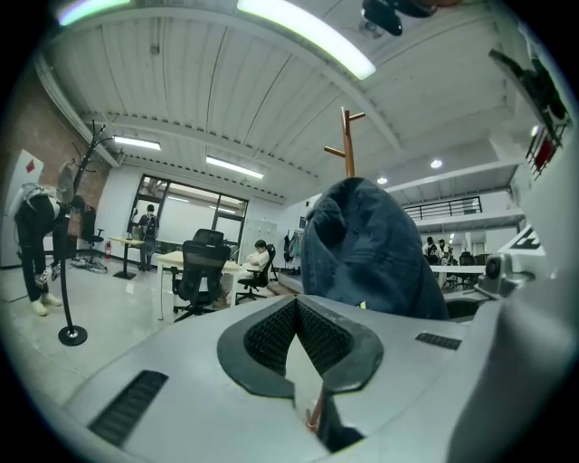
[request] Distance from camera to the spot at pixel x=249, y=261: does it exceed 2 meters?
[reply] yes
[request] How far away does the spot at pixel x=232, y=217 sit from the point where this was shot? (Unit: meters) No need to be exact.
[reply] 4.1 meters
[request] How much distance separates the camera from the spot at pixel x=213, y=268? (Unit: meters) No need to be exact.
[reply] 1.3 meters
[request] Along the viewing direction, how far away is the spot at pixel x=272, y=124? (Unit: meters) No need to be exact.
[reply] 1.8 meters
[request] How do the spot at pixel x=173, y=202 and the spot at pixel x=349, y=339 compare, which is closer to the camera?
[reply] the spot at pixel x=349, y=339
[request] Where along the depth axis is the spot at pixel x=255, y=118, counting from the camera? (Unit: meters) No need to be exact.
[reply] 1.7 meters
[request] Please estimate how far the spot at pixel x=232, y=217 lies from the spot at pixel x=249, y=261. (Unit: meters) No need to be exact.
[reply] 2.2 meters
